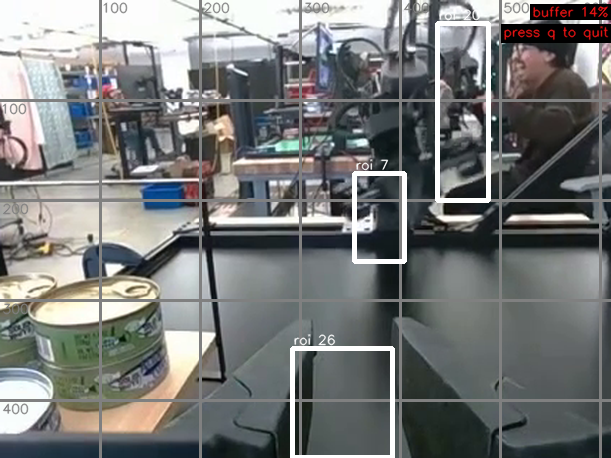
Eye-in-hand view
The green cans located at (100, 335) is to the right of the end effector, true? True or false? false
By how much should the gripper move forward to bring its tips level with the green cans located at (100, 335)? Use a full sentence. Along the gripper's pointing direction, the green cans located at (100, 335) lies ahead of the fingertips by 16.7 cm.
